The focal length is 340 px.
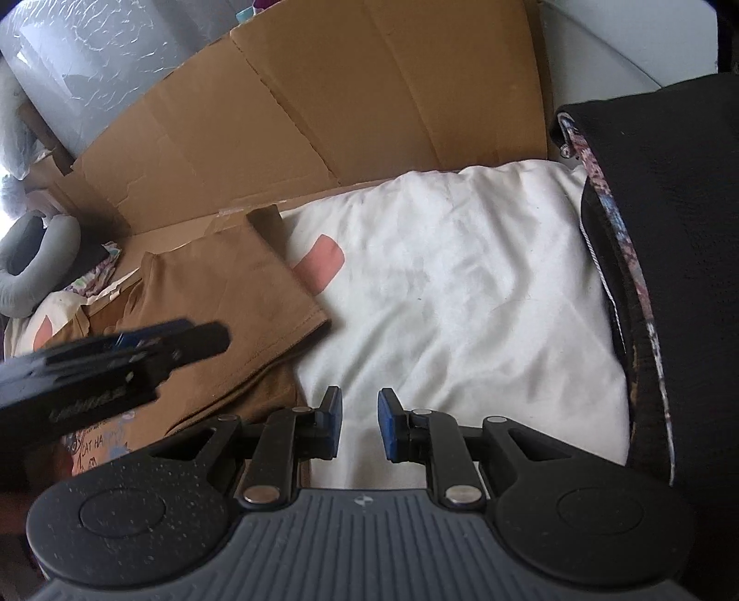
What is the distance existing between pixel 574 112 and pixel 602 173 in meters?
0.05

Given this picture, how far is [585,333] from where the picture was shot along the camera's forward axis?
6.48 inches

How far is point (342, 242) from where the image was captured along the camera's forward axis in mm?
291

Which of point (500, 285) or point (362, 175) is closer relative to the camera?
point (500, 285)

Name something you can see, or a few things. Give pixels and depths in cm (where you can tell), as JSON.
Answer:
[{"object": "grey neck cushion", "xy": [37, 273]}, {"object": "pillow", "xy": [462, 296], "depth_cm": 21.8}, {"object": "T-shirt", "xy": [231, 287], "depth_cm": 30.9}]

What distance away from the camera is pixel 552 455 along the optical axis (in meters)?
0.07

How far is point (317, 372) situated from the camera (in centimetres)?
23.0

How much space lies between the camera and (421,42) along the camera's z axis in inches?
7.82

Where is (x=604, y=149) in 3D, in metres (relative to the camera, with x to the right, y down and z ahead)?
(0.098, -0.066, 0.105)

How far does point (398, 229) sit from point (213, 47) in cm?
27.3

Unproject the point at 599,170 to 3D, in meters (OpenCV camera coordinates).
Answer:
(0.091, -0.055, 0.104)

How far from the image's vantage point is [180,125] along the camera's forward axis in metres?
0.35

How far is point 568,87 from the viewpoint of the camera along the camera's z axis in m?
0.21

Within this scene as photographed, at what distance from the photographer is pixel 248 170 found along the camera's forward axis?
392 mm

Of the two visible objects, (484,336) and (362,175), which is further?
(362,175)

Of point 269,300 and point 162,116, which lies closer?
point 269,300

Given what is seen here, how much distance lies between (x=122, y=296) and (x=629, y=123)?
55.6 centimetres

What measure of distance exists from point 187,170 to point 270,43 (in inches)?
10.72
